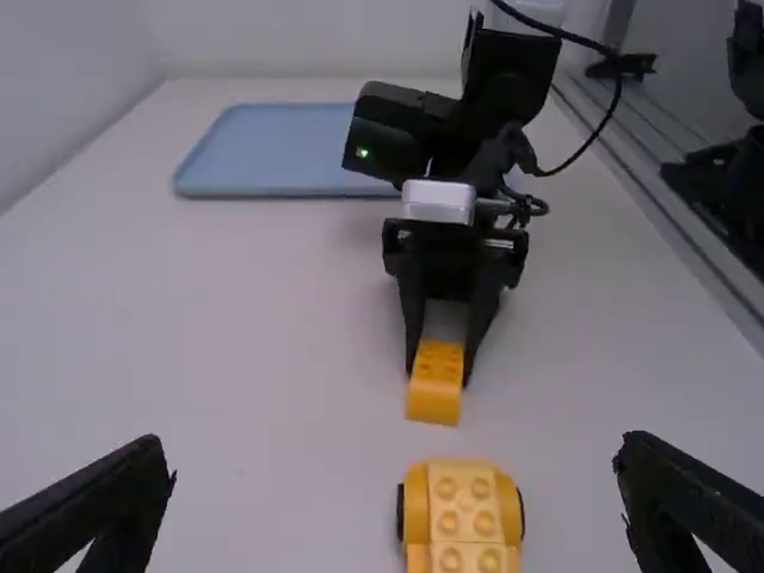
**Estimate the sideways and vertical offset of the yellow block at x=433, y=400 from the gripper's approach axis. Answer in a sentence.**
In gripper coordinates, pointing the fingers straight at the yellow block at x=433, y=400 calls for a shift of 2.5cm to the right and 11.2cm down.

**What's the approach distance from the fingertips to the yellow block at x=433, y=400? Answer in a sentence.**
In the pointing direction, the distance still to close between the jaws and the yellow block at x=433, y=400 is 15.6cm.

